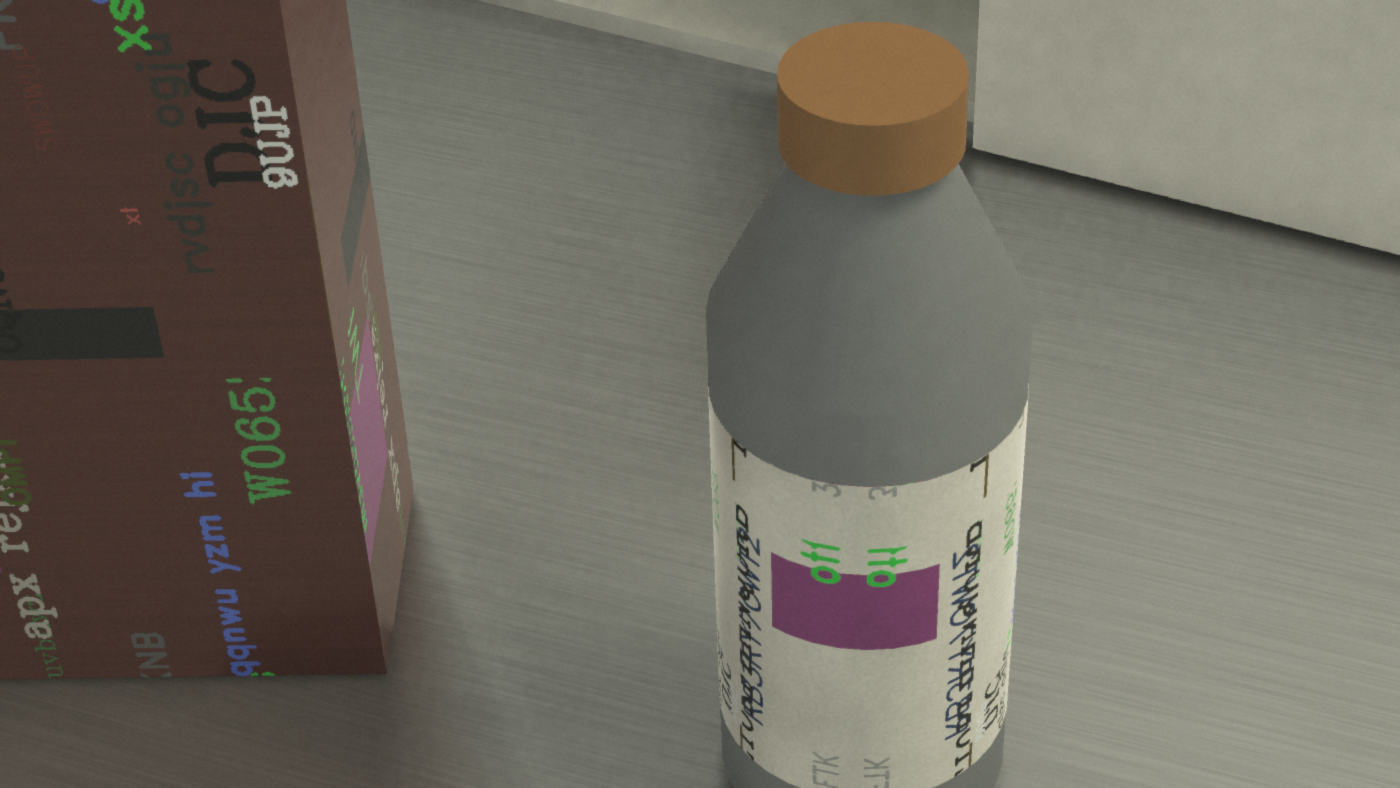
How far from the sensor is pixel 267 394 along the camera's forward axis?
46.0 centimetres

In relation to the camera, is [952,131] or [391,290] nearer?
[952,131]

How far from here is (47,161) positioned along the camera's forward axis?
1.401 ft

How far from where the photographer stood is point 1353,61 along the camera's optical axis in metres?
0.576

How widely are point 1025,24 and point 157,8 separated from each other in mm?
266

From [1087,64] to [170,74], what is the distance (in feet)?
0.879

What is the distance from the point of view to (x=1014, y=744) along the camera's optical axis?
48.8 centimetres

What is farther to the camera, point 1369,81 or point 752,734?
point 1369,81

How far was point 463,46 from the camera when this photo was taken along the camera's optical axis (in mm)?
692

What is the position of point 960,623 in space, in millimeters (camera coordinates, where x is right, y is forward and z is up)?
(45, 436, -40)

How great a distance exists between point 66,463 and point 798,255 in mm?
158

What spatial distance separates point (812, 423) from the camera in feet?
1.324

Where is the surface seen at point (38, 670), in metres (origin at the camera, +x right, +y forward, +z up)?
(-0.134, 0.507, -0.056)

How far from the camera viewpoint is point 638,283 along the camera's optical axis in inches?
23.86

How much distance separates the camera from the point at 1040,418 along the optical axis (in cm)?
56.3

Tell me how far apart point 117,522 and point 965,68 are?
0.193m

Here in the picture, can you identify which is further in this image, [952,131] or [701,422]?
[701,422]
